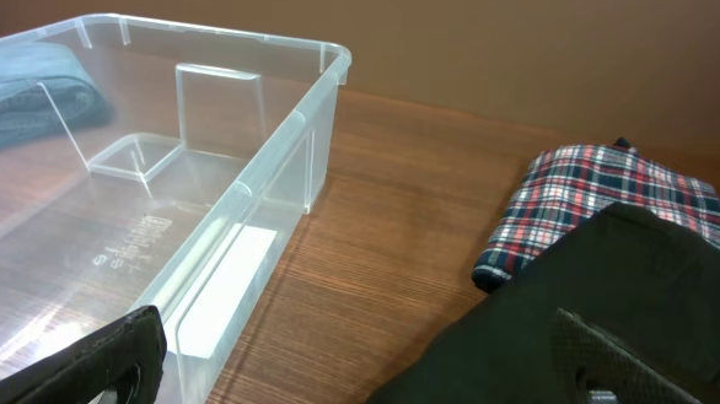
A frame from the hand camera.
- In this picture, the black garment at x=633, y=273 is left of the gripper or right?
- Right.
- how far till the fingertips are even with the black garment at x=633, y=273
Round it.
- Approximately 12 cm.
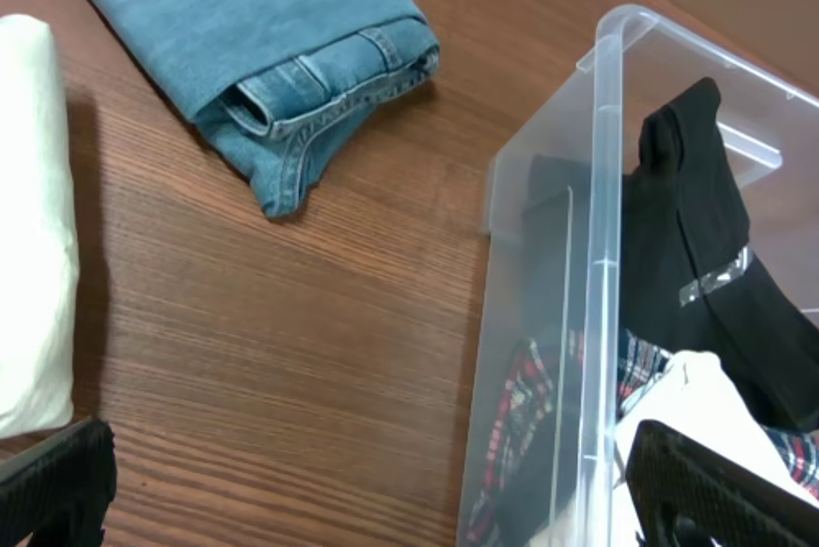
- In this picture, the bin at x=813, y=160 is left of the gripper or right?
- Right.
- how far till the fingertips are even with the bin
Round it.
- Approximately 28 cm.
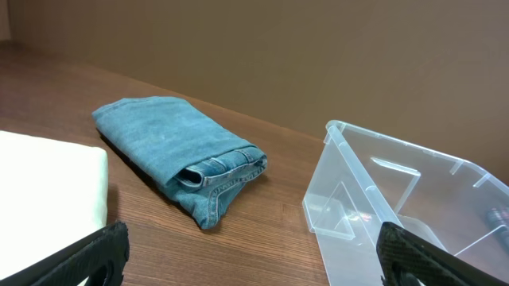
- In this picture, the white garment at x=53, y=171 is left of the gripper or right?
- Left.
- how far till the fingertips are even with the white garment
Round it.
- Approximately 12 cm.
